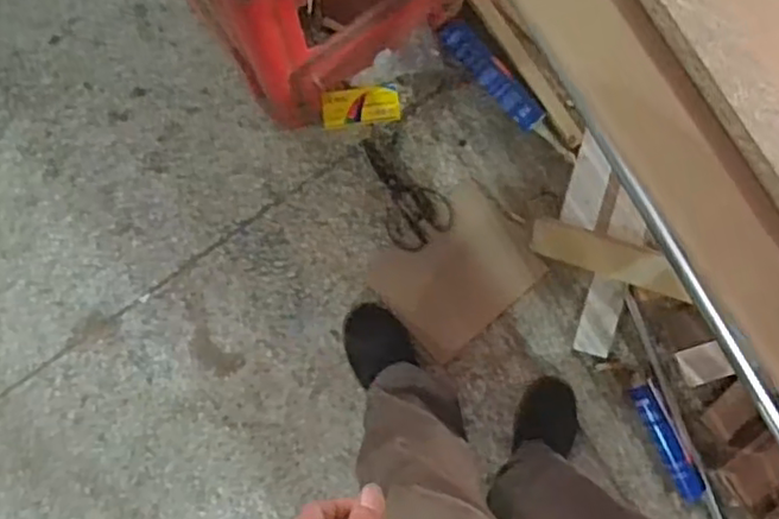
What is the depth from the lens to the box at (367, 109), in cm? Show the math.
Opposite edges: (321, 110), (402, 101)
Physical size across the line of sight ≈ 13.6 cm
Size in pixels = √((402 - 321)² + (110 - 101)²) = 81 px
Focal length ≈ 730 px
Depth = focal length × physical size / size in pixels = 730 × 13.6 / 81 = 122.6 cm
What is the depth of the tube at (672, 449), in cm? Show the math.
Opposite edges: (638, 385), (697, 502)
Physical size across the line of sight ≈ 22.7 cm
Size in pixels = √((697 - 638)² + (502 - 385)²) = 131 px
Depth = focal length × physical size / size in pixels = 730 × 22.7 / 131 = 126.5 cm
